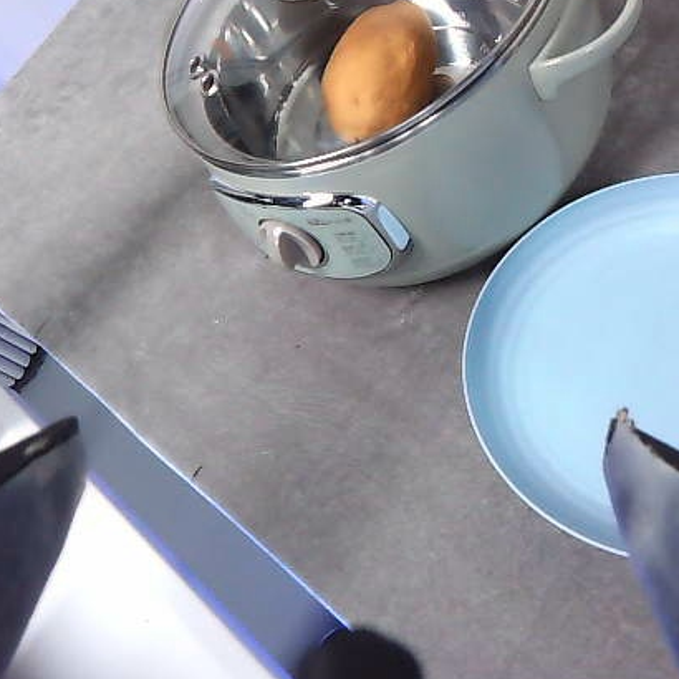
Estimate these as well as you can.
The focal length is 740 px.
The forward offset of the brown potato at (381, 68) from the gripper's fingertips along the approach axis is 33 centimeters.
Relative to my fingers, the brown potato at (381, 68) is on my right.
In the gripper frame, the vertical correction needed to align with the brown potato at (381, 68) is 4 centimeters up.
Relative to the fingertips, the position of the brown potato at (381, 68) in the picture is higher.
